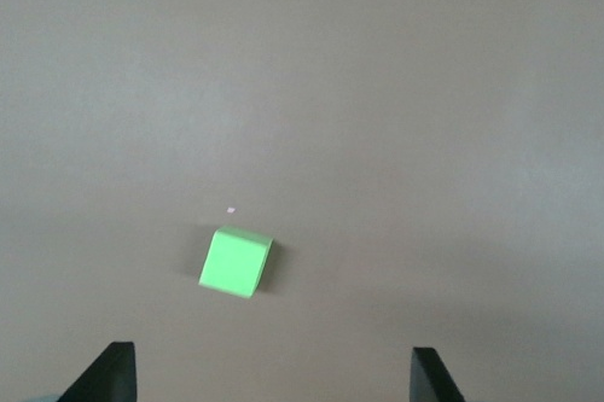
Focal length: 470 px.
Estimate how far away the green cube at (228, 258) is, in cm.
50.3
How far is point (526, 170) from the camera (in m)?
0.55
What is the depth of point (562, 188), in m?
0.55
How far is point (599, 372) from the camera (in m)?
0.56
